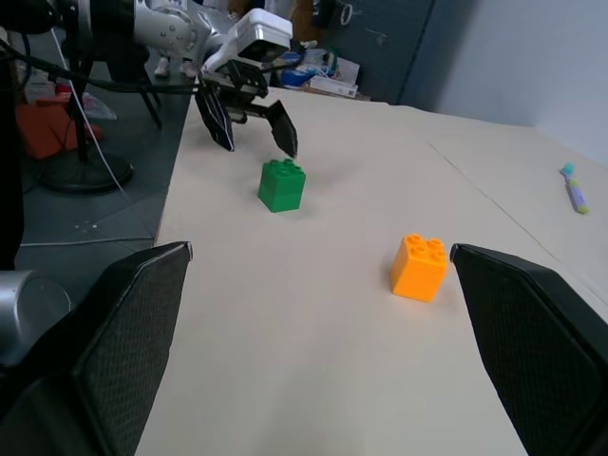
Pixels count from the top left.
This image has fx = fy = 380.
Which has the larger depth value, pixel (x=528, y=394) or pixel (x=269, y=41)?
pixel (x=269, y=41)
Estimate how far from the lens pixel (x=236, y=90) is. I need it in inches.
15.8
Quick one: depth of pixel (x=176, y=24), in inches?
15.2
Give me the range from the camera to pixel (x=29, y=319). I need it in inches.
13.4
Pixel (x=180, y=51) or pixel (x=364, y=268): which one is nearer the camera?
pixel (x=364, y=268)
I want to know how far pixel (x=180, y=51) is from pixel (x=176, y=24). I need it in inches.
1.1
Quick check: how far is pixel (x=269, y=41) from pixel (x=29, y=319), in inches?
13.4
